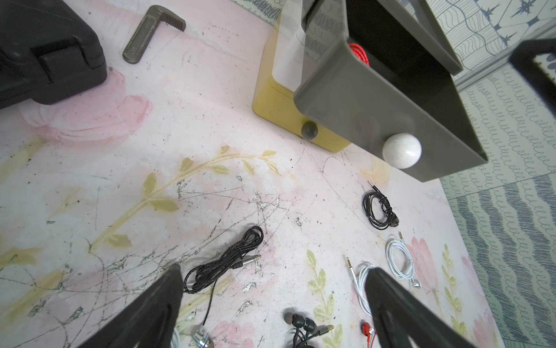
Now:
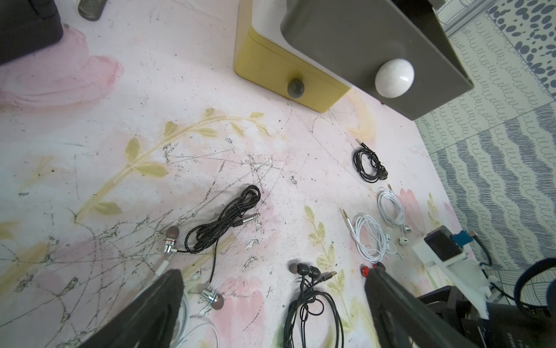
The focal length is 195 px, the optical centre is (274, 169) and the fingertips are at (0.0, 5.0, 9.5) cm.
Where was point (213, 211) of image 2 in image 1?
[215, 250]
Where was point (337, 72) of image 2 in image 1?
[345, 137]
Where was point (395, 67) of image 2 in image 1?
[401, 143]
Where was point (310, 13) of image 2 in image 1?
[320, 91]
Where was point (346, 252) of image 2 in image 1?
[346, 304]
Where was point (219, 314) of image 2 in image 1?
out of view
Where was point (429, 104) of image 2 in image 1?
[439, 172]
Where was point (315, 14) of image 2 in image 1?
[324, 93]
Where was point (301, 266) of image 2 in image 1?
[296, 316]
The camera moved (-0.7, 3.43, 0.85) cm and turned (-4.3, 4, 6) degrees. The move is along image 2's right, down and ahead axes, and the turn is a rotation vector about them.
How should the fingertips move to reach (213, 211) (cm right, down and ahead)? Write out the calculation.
Match in image 1: (215, 250)
Lens distortion: small, but non-square pixels can throw off triangulation
Depth: about 22.3 cm
Right of the camera: about -6.9 cm
Down from the camera: about 4.5 cm
Offset = (right, down, depth) - fingertips = (-6.9, 4.5, 22.3) - (0.0, 5.0, 9.5) = (-6.9, -0.5, 12.8) cm
Between the fingers? no
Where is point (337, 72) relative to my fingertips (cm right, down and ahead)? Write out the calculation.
Match in image 1: (345, 137)
Lens distortion: small, but non-square pixels can throw off triangulation
Depth: about 17.9 cm
Right of the camera: about 5.8 cm
Down from the camera: about -8.3 cm
Offset = (right, down, depth) - fingertips = (5.8, -8.3, 17.9) - (0.0, 5.0, 9.5) = (5.8, -13.3, 8.4) cm
Between the fingers? no
